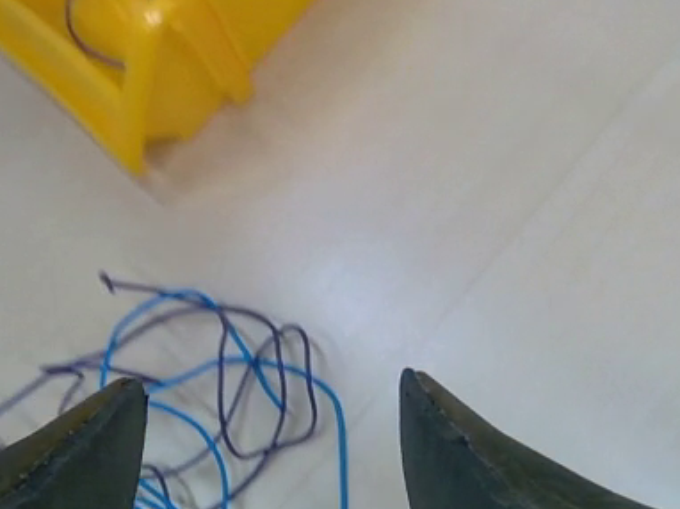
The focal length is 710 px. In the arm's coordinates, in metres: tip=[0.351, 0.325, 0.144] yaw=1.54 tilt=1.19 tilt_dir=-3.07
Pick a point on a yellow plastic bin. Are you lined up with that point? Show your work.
Yellow plastic bin: pixel (139, 40)
Spot straight below the gripper: (361, 443)
Error right in the picture ~ -0.057 m
Error up in the picture ~ 0.126 m
Picture right, in the arm's axes = (cos(yaw), sin(yaw)) = (cos(1.54), sin(1.54)) = (0.031, 1.000)
Picture up, in the arm's axes = (-sin(yaw), cos(yaw)) = (-1.000, 0.031)
Move = error right * picture right + error up * picture up = -0.057 * (0.031, 1.000) + 0.126 * (-1.000, 0.031) = (-0.128, -0.053) m
New position = tip + move = (0.351, 0.325) + (-0.128, -0.053) = (0.223, 0.272) m
Distance to move = sqrt((-0.128)**2 + (-0.053)**2) = 0.139 m
Lined up (within 0.02 m)? 0.139 >= 0.02, so no
